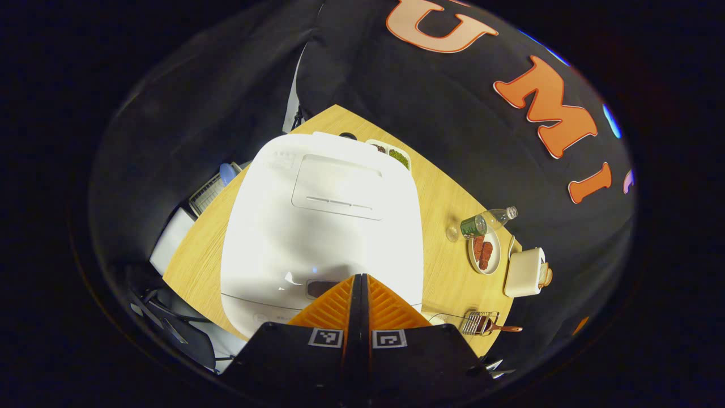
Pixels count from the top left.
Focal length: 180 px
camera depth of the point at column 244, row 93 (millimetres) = 476
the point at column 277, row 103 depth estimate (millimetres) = 744
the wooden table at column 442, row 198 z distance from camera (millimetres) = 546
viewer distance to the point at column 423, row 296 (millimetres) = 377
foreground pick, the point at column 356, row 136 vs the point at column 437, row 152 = point at column 356, row 136
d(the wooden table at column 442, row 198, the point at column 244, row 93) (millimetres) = 884
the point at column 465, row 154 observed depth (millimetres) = 560
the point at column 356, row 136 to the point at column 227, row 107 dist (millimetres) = 556
